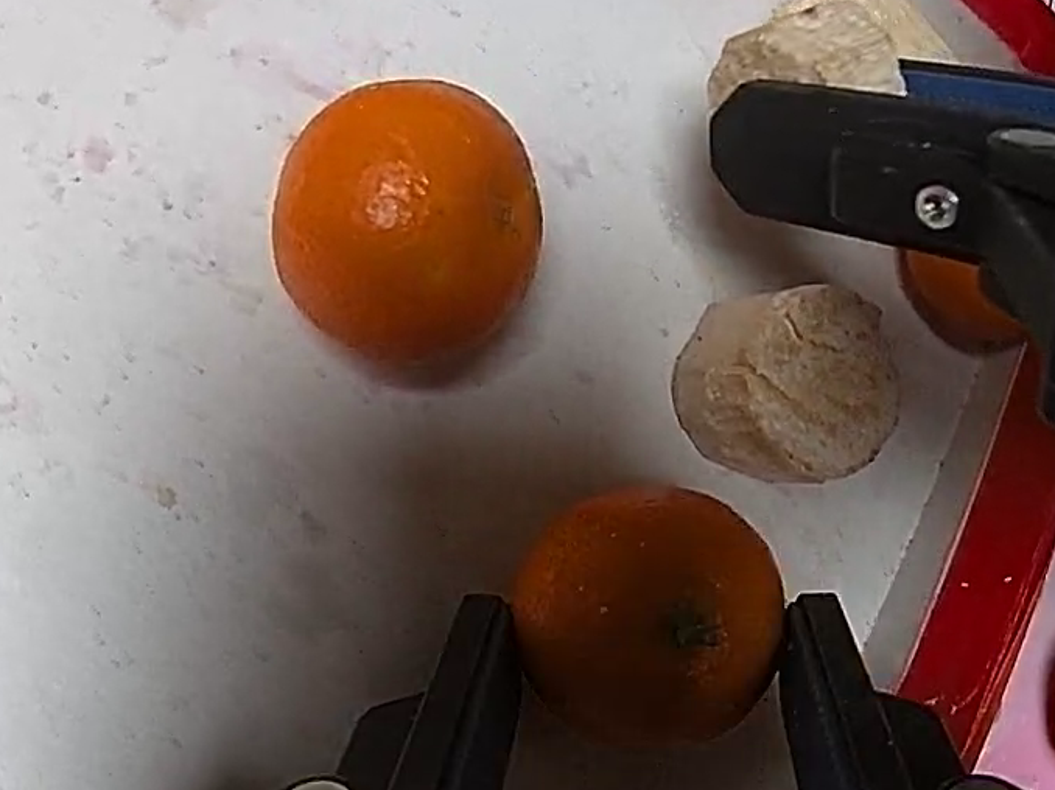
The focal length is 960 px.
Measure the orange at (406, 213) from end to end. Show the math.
True span: about 3.5 cm
Opposite edges: (406, 80), (406, 369)
Span in pixels = 369 - 80 = 289 px
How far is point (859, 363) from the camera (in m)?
0.141
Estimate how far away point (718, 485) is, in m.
0.149
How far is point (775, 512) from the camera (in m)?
0.153
